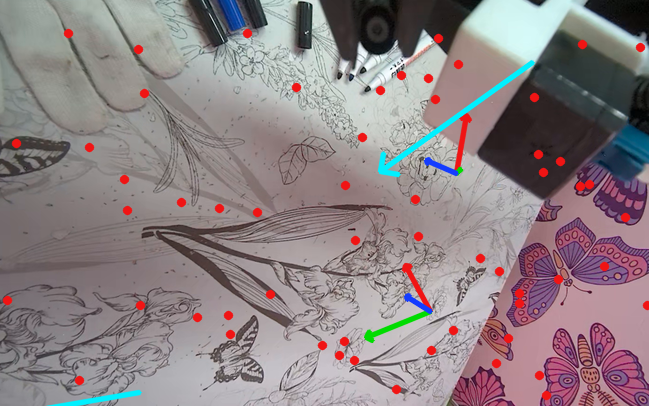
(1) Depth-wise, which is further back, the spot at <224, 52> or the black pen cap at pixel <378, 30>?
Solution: the spot at <224, 52>
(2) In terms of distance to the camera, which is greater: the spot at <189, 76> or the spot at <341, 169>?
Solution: the spot at <341, 169>
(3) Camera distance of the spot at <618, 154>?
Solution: roughly 7.6 cm
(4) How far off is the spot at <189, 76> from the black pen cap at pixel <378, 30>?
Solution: roughly 24.4 cm
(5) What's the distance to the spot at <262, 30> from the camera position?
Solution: roughly 29.9 cm
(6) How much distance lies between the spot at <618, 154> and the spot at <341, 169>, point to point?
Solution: roughly 30.4 cm
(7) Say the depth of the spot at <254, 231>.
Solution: roughly 35.1 cm
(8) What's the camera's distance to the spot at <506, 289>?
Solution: roughly 69.1 cm
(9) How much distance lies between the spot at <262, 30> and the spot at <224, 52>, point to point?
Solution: roughly 3.7 cm
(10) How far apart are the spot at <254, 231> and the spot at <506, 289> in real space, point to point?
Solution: roughly 63.1 cm
